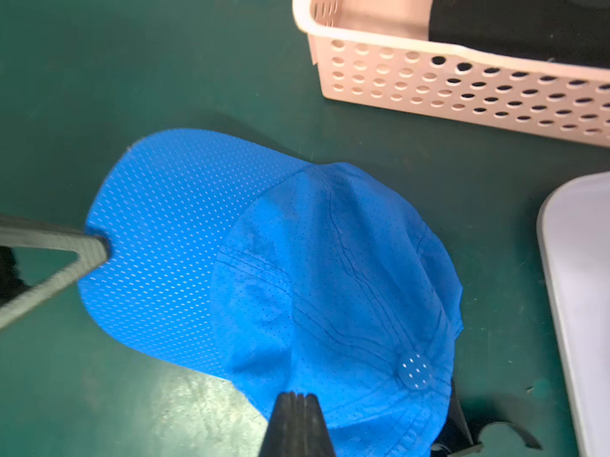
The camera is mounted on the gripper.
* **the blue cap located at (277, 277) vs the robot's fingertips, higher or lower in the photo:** Higher.
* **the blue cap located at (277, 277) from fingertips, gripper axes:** Left: 0.9cm, up: 0.1cm and forward: 7.7cm.
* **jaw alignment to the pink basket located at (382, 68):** Right: 5.9cm and up: 10.3cm.
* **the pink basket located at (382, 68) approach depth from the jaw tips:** 16.1cm.
